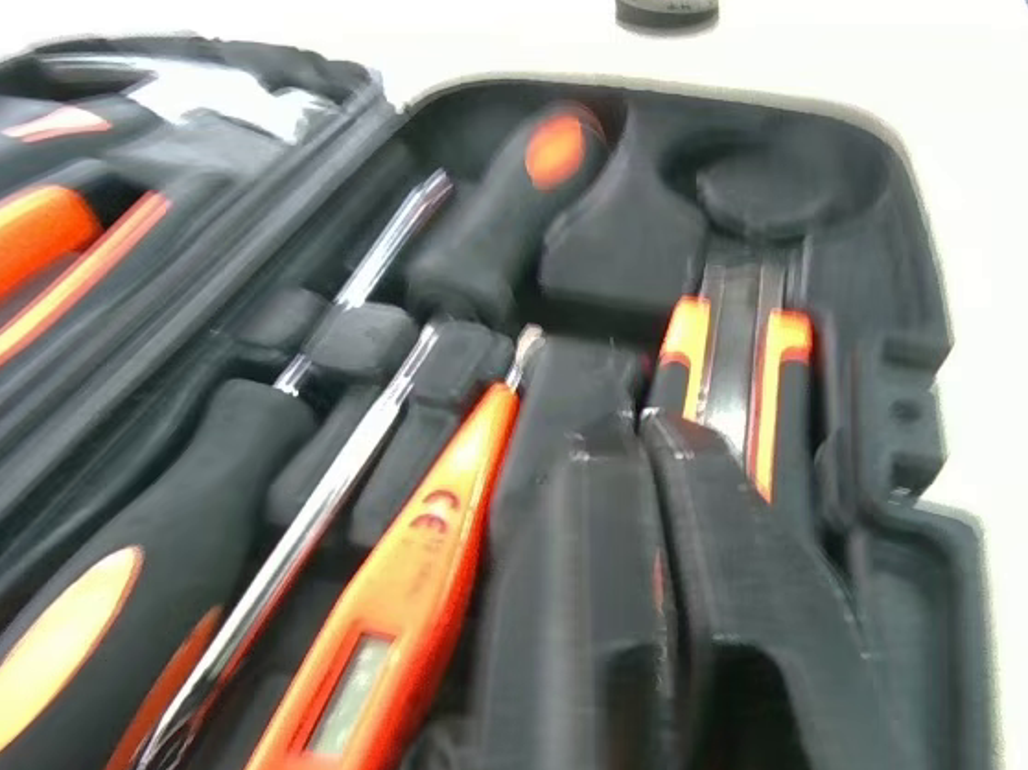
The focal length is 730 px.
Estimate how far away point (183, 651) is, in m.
0.107
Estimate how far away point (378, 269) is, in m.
0.169
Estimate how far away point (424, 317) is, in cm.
15.6
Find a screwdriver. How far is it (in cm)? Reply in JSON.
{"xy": [93, 658], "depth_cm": 9.9}
